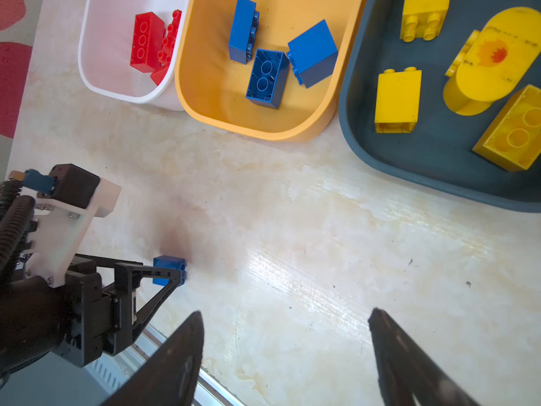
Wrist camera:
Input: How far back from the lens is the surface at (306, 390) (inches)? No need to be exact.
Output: 10 inches
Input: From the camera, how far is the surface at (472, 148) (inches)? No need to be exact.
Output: 7 inches
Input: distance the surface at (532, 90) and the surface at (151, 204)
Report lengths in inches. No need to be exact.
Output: 16 inches
